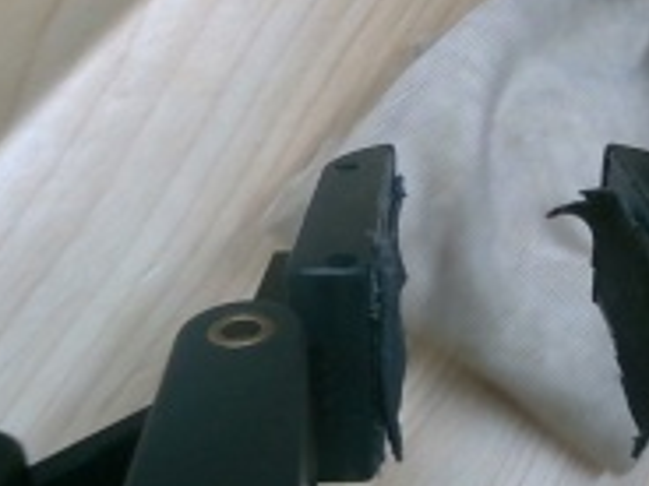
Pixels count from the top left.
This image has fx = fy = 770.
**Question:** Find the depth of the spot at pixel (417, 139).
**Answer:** 5.8 inches

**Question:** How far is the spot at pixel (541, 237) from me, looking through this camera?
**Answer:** 5.9 inches

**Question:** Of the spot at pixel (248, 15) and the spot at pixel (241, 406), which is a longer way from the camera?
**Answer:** the spot at pixel (248, 15)

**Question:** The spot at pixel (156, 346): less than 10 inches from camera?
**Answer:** yes

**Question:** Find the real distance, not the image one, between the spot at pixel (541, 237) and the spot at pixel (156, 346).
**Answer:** 3.0 inches

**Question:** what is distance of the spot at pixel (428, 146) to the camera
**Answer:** 5.8 inches

